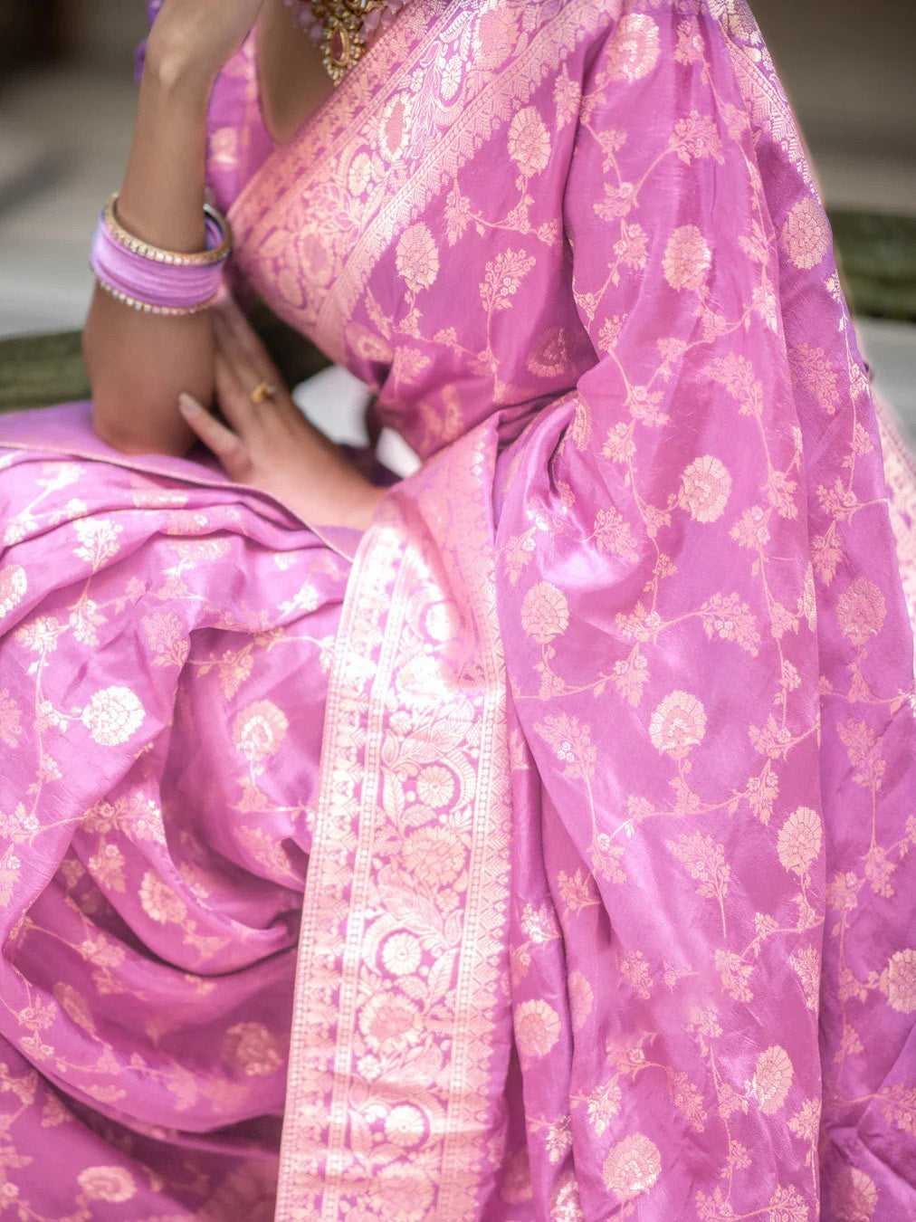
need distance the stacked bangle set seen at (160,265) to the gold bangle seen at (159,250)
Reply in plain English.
Roughly 0.8 centimetres in a straight line.
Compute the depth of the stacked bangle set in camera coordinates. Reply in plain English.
About 88.8 centimetres.
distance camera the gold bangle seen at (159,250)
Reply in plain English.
Roughly 88.4 centimetres.
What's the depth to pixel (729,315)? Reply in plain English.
Looks like 79.5 centimetres.
